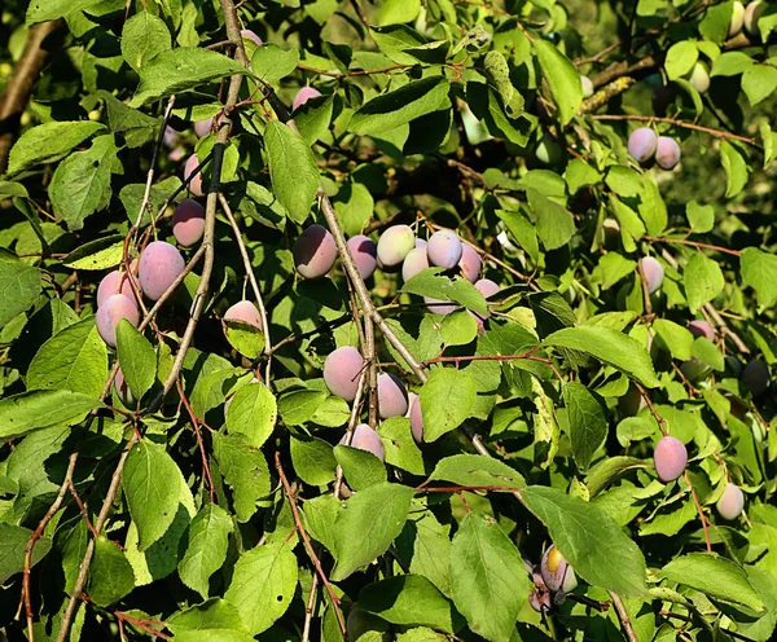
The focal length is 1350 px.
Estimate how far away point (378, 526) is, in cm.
65.2
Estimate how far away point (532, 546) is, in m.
0.974
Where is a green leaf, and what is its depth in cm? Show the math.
Position in the image: (589, 541)
Edge pixels: (530, 486), (646, 592)
Size in pixels = √((646 - 530)² + (592 - 486)²) = 157 px
Actual size ≈ 7.6 cm
Distance from the camera = focal length × actual size / size in pixels = 1350 × 7.6 / 157 = 65.4 cm
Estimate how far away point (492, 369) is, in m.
0.804
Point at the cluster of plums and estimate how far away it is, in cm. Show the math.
Position in the image: (551, 580)
Edge pixels: (543, 612), (557, 549)
Size in pixels = √((557 - 543)² + (612 - 549)²) = 65 px
Actual size ≈ 4.2 cm
Distance from the camera = focal length × actual size / size in pixels = 1350 × 4.2 / 65 = 87.2 cm
